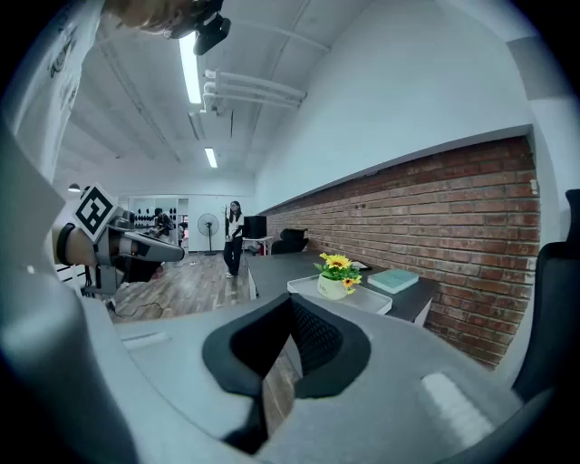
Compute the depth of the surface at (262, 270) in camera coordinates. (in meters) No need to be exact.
roughly 0.9 meters
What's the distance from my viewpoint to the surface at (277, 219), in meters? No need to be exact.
roughly 2.9 meters
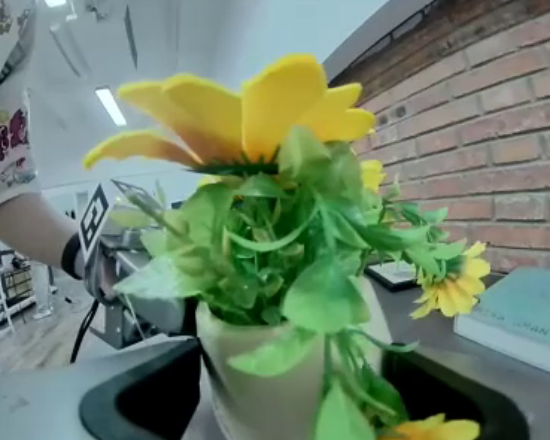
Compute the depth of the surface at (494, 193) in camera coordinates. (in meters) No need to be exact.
roughly 0.4 meters
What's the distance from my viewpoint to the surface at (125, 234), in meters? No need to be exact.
roughly 0.2 meters
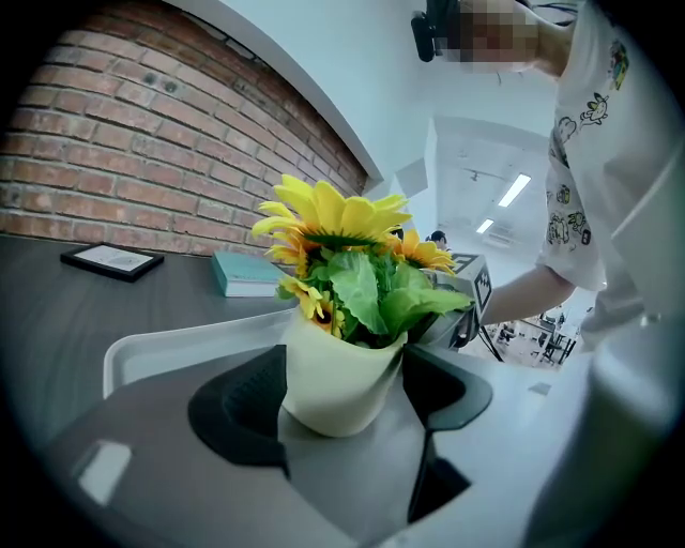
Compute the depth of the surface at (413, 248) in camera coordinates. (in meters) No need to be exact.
roughly 0.1 meters
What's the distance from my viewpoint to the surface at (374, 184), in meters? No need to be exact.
roughly 1.0 meters
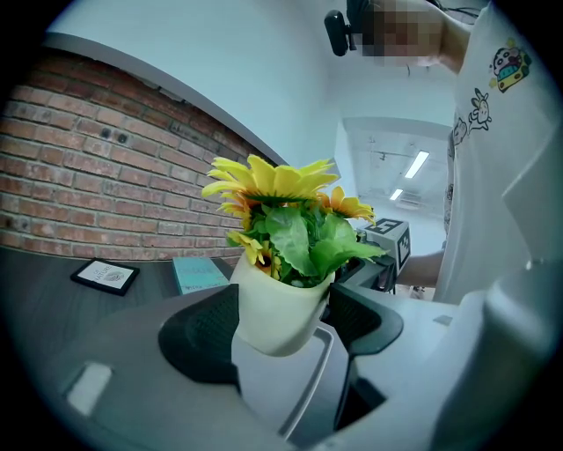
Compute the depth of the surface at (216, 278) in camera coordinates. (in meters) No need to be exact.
roughly 0.4 meters
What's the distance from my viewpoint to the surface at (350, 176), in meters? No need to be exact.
roughly 3.0 meters
